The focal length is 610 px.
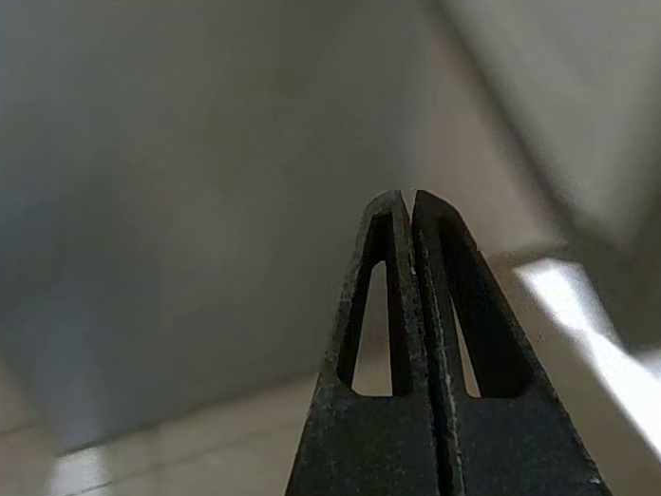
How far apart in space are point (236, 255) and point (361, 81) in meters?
0.32

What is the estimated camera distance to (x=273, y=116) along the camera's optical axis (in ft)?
2.62

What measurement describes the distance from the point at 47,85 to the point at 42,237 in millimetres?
207

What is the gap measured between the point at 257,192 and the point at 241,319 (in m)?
0.26

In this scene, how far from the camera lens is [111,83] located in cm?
68.0

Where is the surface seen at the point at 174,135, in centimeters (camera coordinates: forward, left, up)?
(75.5, 19.1, 13.8)

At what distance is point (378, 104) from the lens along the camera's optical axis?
33.81 inches

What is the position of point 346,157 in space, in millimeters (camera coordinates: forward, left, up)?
(899, -23, 133)

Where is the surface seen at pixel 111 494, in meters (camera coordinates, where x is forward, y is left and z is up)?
(1.060, 0.370, -0.416)

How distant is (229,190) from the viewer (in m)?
0.85

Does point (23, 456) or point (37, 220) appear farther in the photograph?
point (23, 456)

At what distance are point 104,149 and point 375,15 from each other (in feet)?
1.21

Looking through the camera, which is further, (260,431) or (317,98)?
(260,431)

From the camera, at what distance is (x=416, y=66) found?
0.86 m

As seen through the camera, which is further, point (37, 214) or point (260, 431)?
point (260, 431)

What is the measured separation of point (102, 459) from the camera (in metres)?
1.10

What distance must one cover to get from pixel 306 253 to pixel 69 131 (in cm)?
41.7

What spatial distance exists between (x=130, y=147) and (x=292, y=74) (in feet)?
0.71

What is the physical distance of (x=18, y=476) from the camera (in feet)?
3.55

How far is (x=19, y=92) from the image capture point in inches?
25.46

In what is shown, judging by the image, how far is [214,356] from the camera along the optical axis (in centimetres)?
106.9
